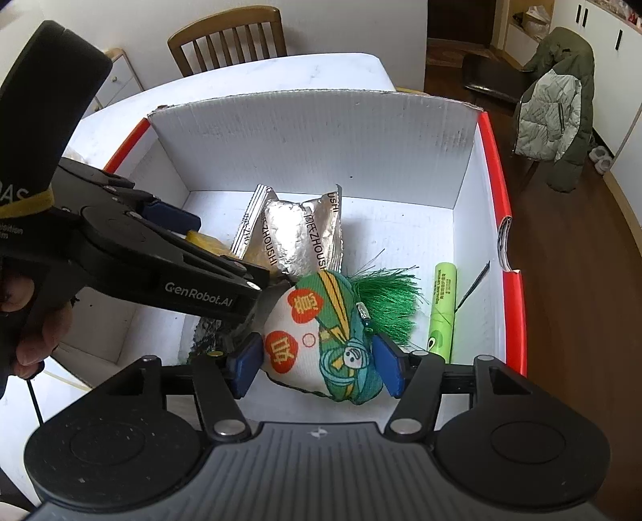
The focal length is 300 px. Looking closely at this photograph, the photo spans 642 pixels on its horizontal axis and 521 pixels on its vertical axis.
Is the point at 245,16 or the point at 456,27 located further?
the point at 456,27

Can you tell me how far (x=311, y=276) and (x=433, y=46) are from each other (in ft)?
9.232

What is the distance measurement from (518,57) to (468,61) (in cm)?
146.1

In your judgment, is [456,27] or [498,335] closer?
[498,335]

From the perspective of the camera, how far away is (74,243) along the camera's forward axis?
77 mm

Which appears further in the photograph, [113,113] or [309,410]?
[113,113]

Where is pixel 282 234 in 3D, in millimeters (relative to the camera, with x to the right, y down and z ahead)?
(-26, -25, 222)

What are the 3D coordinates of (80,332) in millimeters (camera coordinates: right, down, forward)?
(-182, 50, 173)

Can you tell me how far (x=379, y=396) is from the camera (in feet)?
0.609

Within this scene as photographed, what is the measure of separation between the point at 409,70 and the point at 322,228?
4.003 feet

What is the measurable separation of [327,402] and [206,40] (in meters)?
1.236

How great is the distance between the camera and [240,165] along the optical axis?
0.851 ft

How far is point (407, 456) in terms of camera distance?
47 mm

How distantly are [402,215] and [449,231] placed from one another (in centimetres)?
4.3

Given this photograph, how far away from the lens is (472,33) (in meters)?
1.830

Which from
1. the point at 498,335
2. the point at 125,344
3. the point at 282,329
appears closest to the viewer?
the point at 498,335

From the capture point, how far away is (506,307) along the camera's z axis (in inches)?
4.16

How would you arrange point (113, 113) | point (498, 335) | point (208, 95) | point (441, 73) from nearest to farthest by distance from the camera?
point (498, 335), point (208, 95), point (113, 113), point (441, 73)

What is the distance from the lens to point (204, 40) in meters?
0.842

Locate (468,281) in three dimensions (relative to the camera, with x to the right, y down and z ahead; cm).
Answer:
(9.5, 0.9, 17.4)

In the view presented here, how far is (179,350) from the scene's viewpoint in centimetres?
21.8

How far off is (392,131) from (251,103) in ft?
0.349

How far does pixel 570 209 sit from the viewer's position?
1.060 metres
